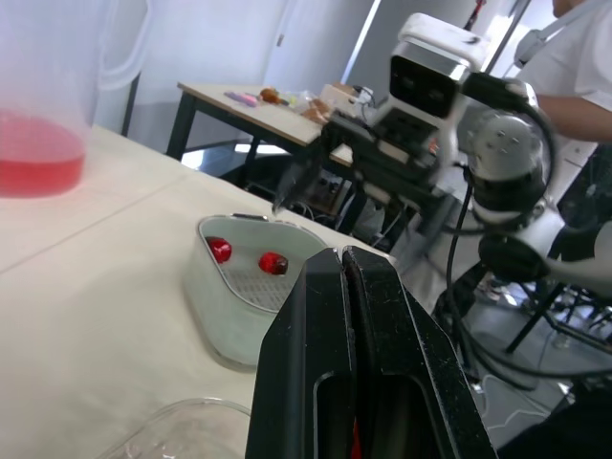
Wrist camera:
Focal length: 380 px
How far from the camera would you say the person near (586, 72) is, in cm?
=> around 83.8 centimeters
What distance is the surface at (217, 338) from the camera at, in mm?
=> around 316 millimeters
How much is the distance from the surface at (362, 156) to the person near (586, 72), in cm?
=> around 88.6 centimeters
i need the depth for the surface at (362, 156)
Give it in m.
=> around 0.255 meters
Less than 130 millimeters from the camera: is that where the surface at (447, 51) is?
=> no
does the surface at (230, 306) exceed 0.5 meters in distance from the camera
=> no
